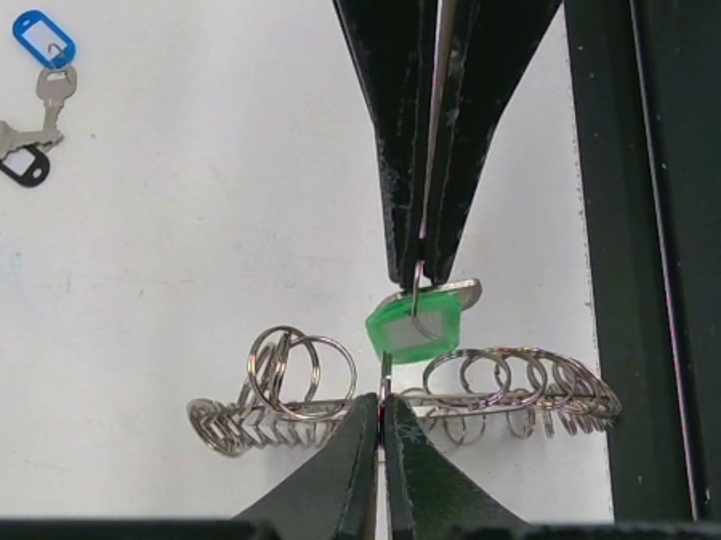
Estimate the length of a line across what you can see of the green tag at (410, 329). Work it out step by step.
Physical size ≈ 2.2 cm
Endpoints: (370, 338), (461, 319)
Size in pixels = sqrt((461 - 370)^2 + (338 - 319)^2) = 93 px
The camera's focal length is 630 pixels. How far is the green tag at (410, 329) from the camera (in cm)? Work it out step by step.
Distance = focal length * physical size / size in pixels = 630 * 2.2 / 93 = 14.9 cm
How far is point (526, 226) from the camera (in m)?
0.30
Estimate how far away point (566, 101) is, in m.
0.31
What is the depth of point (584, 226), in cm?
29.6
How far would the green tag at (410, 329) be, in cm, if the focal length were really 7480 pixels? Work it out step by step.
Distance = focal length * physical size / size in pixels = 7480 * 2.2 / 93 = 176.9 cm
